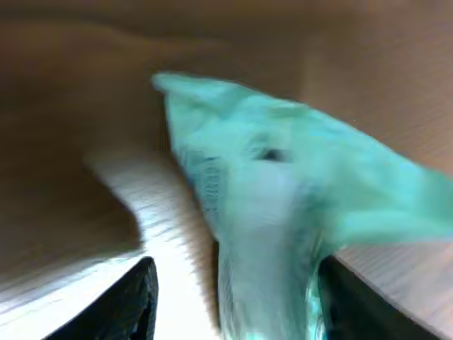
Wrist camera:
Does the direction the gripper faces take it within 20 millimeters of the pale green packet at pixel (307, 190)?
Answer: no
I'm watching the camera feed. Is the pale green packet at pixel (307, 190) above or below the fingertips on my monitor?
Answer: The pale green packet at pixel (307, 190) appears above the fingertips in the picture.
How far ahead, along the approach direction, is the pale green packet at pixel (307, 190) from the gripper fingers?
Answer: 3.7 centimeters in the pointing direction.
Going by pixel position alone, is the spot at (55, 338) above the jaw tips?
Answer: No.
